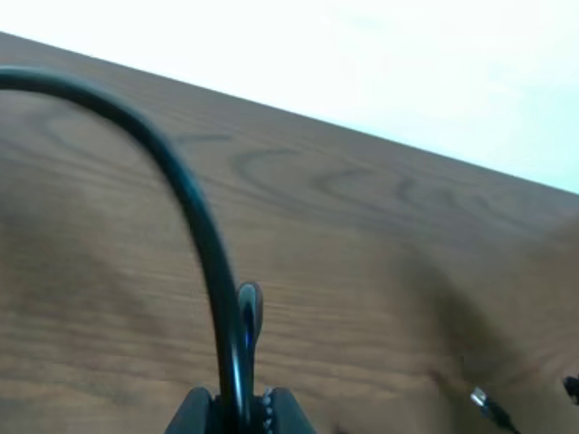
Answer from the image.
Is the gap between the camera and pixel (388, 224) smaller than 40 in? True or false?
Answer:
true
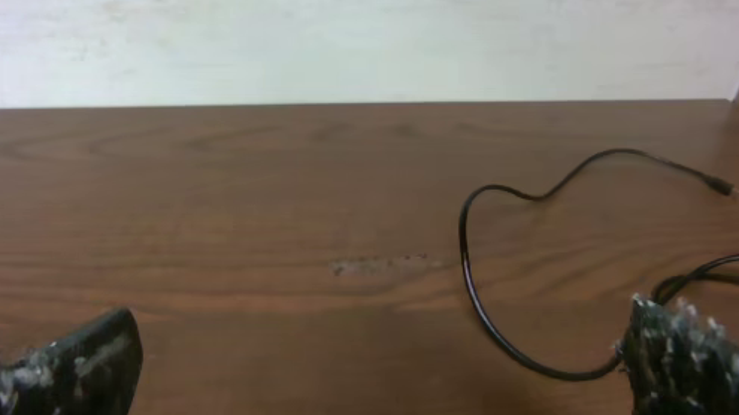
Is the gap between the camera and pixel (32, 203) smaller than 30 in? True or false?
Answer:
true
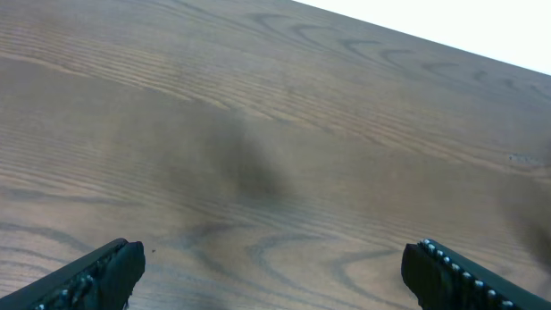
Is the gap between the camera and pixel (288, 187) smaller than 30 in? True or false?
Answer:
true
